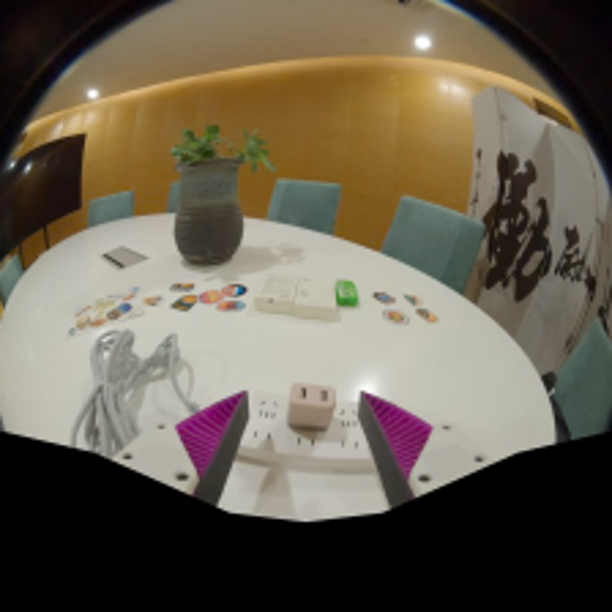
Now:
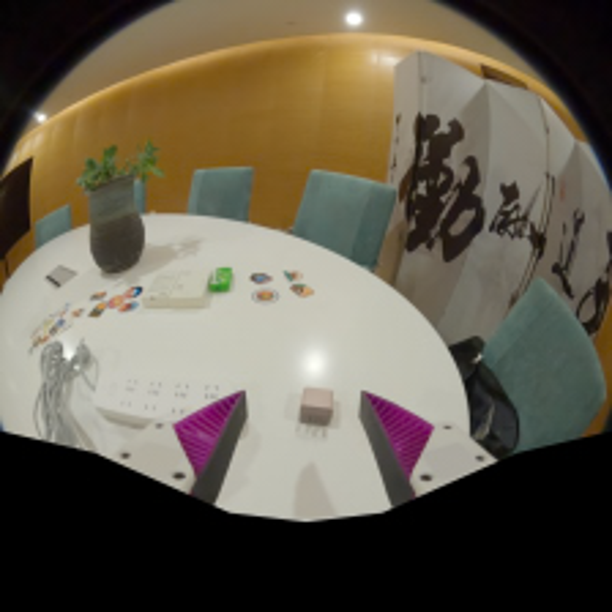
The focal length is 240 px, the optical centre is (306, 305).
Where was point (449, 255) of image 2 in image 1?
[520, 295]
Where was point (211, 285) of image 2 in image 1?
[339, 297]
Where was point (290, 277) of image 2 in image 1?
[412, 301]
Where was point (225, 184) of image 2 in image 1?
[310, 198]
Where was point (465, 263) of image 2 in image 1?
[531, 304]
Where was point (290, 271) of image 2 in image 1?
[410, 295]
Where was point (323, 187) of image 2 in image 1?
[415, 214]
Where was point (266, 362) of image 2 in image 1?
[418, 386]
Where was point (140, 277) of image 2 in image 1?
[240, 275]
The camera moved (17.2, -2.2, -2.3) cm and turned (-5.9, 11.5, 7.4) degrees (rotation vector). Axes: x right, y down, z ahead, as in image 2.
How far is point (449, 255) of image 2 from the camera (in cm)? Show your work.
In image 1: (520, 295)
Lens distortion: too large to triangulate
Depth ≈ 114.3 cm
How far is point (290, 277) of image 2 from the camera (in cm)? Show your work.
In image 1: (412, 301)
Lens distortion: too large to triangulate
Depth ≈ 59.0 cm
